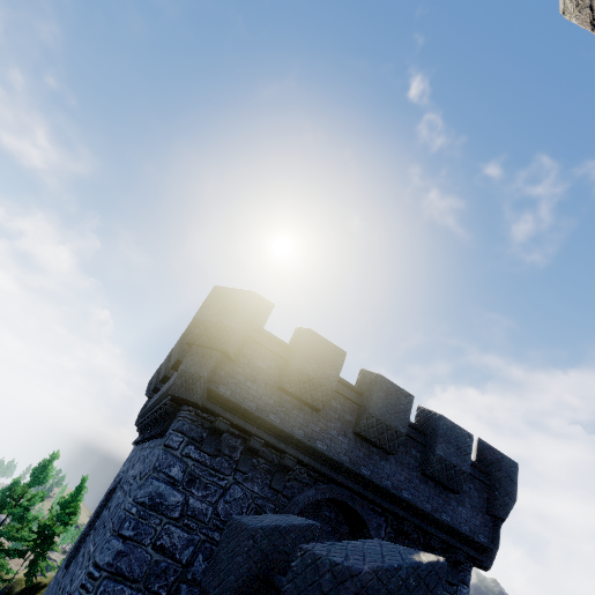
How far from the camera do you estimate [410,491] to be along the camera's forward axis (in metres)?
10.4

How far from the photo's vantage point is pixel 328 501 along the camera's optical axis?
425 inches

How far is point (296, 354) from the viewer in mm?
9862

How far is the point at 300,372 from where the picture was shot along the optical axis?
9680 millimetres

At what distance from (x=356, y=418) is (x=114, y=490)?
8.50 meters

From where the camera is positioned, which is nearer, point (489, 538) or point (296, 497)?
point (296, 497)

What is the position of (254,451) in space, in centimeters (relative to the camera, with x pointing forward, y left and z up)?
(909, 106, -382)

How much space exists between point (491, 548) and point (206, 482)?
8733 mm

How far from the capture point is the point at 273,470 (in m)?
9.38

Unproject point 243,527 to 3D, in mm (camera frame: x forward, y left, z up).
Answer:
(6577, 979, -4137)

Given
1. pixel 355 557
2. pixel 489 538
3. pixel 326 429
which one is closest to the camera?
pixel 355 557

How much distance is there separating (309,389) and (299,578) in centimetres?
533

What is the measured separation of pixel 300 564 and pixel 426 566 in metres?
1.52

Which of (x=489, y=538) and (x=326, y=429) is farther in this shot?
(x=489, y=538)

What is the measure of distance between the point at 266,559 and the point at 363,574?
9.97 feet

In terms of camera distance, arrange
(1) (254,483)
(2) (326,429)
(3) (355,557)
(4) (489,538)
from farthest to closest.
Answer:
(4) (489,538)
(2) (326,429)
(1) (254,483)
(3) (355,557)

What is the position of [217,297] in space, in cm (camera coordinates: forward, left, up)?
(1003, 218, -2)

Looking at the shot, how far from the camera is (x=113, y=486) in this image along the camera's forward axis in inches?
484

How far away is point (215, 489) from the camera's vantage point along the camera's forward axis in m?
8.61

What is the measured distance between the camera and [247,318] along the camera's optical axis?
970cm

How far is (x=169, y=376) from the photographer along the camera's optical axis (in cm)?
1316

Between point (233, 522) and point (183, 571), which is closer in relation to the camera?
point (233, 522)

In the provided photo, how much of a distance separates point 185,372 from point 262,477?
3.27 m
